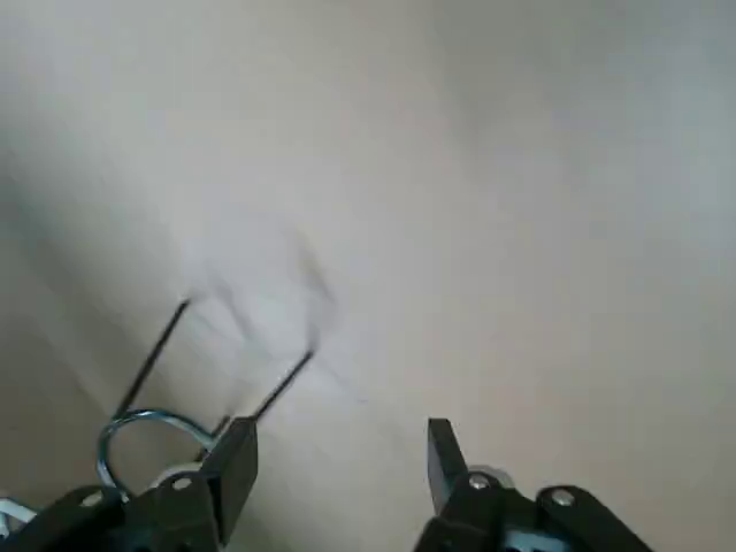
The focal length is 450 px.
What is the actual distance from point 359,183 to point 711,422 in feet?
1.124

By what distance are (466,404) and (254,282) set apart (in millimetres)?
200

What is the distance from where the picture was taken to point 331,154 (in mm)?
309

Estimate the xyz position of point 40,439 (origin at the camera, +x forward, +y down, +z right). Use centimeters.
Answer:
(42.6, 15.6, -31.7)

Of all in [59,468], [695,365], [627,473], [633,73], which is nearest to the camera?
[633,73]

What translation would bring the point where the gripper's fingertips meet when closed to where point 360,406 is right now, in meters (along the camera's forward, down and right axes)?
(0.225, 0.055, 0.001)

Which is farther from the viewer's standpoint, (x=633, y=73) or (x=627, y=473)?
(x=627, y=473)

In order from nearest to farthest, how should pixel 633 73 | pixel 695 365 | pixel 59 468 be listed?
1. pixel 633 73
2. pixel 695 365
3. pixel 59 468

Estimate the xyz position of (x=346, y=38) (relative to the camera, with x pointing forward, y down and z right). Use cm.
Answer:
(28.2, -15.3, -1.5)

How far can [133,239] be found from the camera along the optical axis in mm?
345

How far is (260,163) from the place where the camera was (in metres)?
0.315

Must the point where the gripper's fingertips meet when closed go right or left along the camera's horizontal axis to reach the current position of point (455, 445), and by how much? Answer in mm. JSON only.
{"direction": "right", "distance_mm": 33}

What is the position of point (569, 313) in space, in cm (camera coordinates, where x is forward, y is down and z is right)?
(33.6, 2.7, 15.1)

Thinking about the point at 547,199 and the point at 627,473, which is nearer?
the point at 547,199

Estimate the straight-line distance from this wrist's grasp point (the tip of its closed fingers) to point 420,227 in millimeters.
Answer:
194

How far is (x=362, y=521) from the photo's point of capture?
429 mm

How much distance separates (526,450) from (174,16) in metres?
0.424

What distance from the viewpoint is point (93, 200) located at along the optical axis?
1.103ft

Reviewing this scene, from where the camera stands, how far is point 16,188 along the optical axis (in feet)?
1.109

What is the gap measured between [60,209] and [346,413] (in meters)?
0.281

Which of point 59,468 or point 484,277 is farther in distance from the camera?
point 59,468

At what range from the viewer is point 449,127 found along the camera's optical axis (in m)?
0.296

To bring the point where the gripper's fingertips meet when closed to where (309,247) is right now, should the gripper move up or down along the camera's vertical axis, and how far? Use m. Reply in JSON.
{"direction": "up", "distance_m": 0.077}

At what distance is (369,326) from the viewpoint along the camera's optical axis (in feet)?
1.159

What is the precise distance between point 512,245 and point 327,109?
0.160 m

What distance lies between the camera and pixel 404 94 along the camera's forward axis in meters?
0.291

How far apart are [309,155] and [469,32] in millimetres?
129
